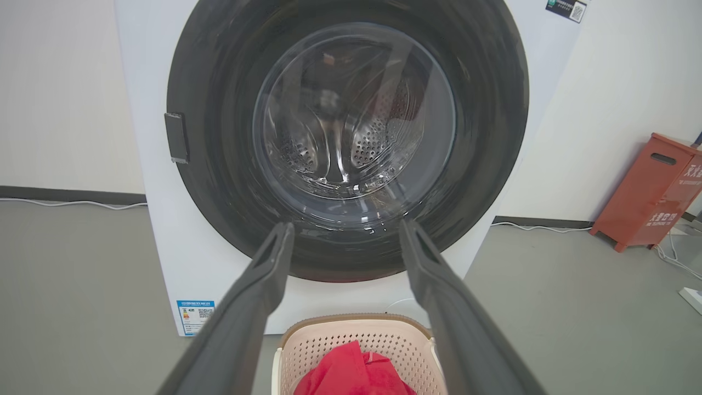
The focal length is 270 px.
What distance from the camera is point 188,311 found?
49.9 centimetres

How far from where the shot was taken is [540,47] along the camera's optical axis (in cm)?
35.7

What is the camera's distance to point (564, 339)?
678 millimetres

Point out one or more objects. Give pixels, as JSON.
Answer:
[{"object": "red box", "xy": [652, 192]}]

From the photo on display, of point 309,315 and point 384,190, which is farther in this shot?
point 309,315

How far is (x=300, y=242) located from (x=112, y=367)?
46.5 centimetres

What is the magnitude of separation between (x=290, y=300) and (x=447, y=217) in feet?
1.10

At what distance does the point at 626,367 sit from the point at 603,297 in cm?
26.5

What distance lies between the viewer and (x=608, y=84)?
84.3 centimetres

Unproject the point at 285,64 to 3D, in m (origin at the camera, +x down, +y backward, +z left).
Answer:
(-0.159, -0.331, 0.080)

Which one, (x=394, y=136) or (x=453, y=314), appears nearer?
(x=453, y=314)

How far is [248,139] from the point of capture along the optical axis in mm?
365

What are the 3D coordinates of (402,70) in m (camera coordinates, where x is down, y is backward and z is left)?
(-0.161, -0.353, -0.072)

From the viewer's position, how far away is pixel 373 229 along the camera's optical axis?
44.4 centimetres

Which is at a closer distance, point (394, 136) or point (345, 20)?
point (345, 20)

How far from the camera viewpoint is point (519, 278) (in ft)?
2.83

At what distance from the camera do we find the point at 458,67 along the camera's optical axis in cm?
33.2

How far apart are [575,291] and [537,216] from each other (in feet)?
1.09
